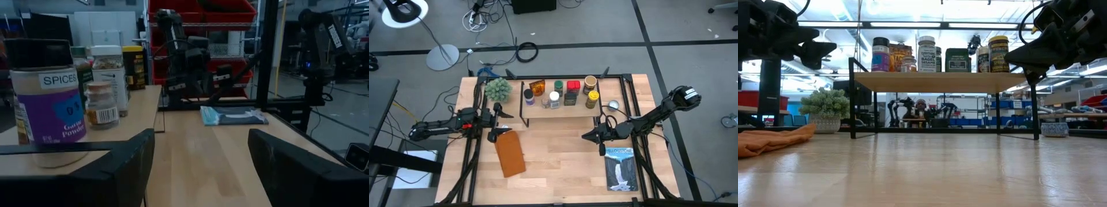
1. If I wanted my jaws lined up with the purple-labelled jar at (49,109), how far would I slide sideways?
12.3 centimetres to the left.
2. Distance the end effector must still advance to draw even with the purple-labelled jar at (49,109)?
4.6 centimetres.
